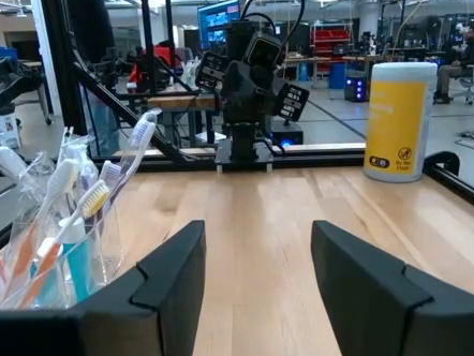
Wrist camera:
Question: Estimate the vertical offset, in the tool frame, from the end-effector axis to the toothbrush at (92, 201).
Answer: 2.6 in down

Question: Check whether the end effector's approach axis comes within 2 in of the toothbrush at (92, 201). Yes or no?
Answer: no

